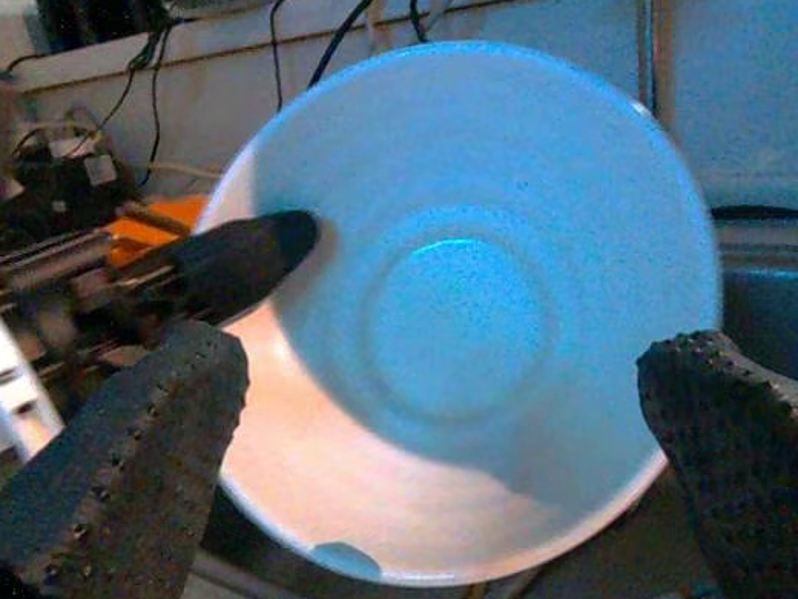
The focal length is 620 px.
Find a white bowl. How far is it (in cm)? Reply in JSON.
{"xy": [444, 432], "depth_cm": 23.1}
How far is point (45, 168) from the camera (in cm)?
77.1
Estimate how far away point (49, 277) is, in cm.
17.1
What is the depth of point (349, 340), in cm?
24.9
